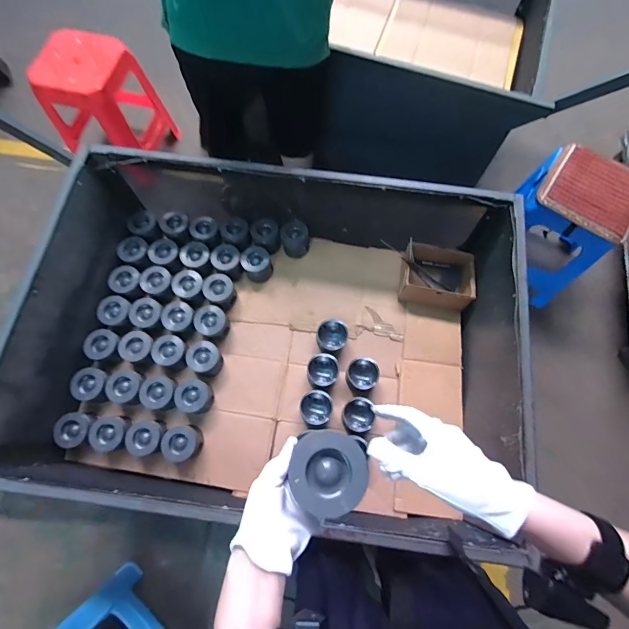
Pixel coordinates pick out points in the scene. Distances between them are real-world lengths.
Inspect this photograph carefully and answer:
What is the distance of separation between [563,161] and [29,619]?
85.39 inches

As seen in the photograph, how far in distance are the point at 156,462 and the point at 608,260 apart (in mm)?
1631

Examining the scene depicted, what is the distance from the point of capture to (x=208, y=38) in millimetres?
765

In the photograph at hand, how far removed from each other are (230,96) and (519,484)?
1225 mm

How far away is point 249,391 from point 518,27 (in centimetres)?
154.5

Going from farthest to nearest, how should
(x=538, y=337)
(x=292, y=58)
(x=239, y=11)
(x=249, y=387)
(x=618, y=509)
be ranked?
(x=538, y=337) → (x=618, y=509) → (x=249, y=387) → (x=292, y=58) → (x=239, y=11)

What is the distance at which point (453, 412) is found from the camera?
1.029m

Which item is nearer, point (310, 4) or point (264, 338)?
point (310, 4)

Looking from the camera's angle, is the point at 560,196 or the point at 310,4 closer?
the point at 310,4

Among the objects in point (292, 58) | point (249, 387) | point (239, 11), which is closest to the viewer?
point (239, 11)

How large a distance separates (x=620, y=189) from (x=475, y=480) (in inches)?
46.47

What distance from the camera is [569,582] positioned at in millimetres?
342

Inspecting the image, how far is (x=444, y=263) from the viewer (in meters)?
1.145

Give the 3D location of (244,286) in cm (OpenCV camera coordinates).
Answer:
(-21.3, -8.5, 116.3)

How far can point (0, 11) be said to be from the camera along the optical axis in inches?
64.40

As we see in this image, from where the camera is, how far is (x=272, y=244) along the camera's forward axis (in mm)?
1175

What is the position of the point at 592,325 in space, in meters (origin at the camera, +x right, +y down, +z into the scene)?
(1.033, 0.039, 1.412)

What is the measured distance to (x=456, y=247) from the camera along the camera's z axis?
108.7 centimetres

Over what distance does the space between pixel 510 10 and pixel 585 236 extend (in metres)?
0.993

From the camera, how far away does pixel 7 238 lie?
1739 mm

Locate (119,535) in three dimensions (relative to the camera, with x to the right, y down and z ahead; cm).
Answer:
(-64.7, 73.0, 129.7)

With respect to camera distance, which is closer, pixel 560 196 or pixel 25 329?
pixel 25 329

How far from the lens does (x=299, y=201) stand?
1120 mm
